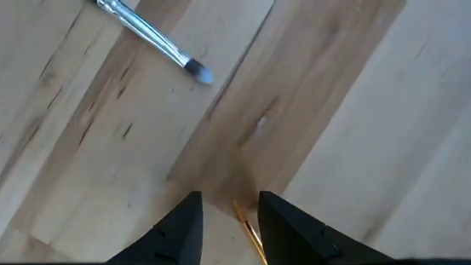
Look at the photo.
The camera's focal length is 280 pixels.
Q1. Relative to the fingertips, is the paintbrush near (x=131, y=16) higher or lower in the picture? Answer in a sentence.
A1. In the picture, the paintbrush near (x=131, y=16) appears higher than the fingertips.

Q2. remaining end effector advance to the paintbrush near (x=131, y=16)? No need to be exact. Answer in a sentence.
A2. I'd say 18 mm.

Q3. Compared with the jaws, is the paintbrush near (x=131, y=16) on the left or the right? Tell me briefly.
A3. Easy: left.

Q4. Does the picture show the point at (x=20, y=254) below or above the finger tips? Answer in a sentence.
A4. The point at (x=20, y=254) appears below the finger tips in the picture.

